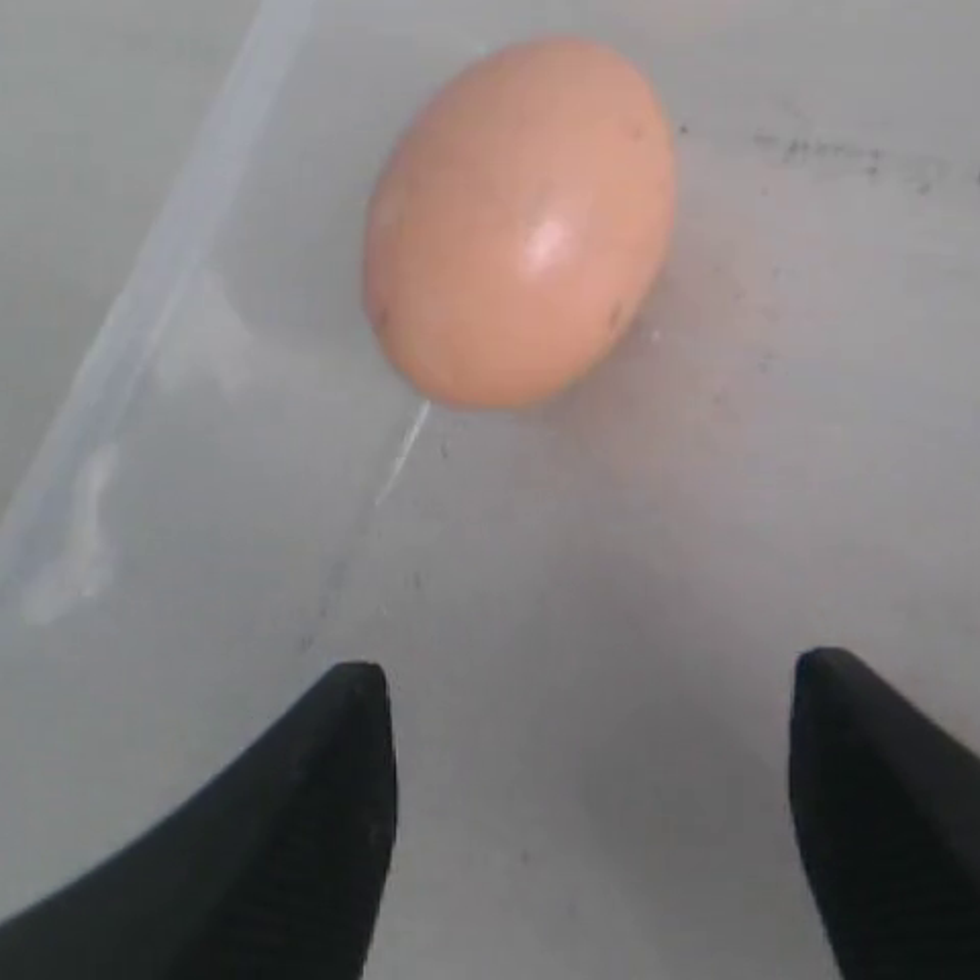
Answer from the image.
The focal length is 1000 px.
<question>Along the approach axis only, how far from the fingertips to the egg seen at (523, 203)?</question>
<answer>Approx. 3.0 cm.</answer>
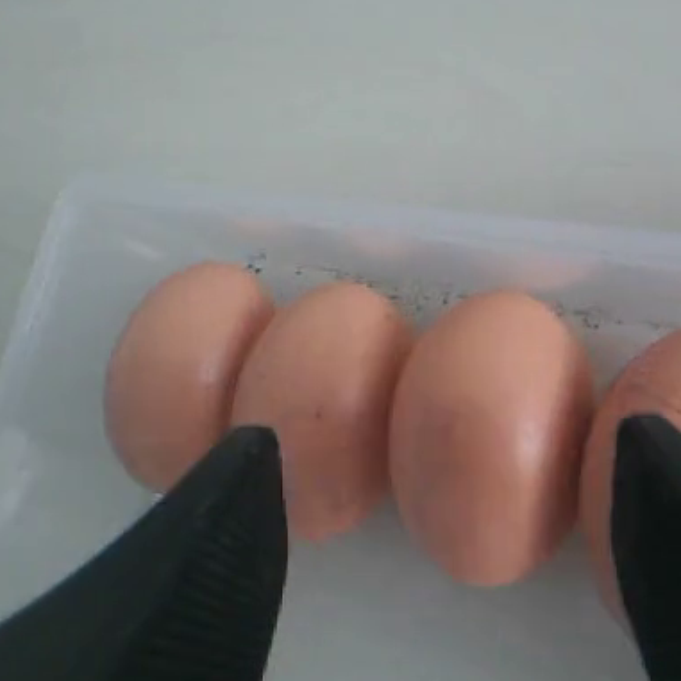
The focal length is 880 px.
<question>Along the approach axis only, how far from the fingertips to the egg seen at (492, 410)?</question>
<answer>Approx. 4.2 cm.</answer>
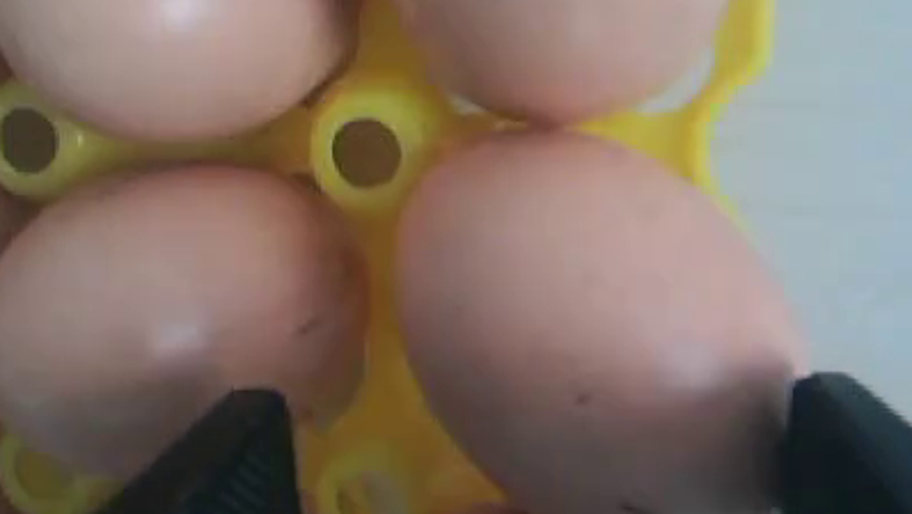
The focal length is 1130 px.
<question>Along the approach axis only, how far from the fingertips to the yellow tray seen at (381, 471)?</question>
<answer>Approx. 2.7 cm.</answer>
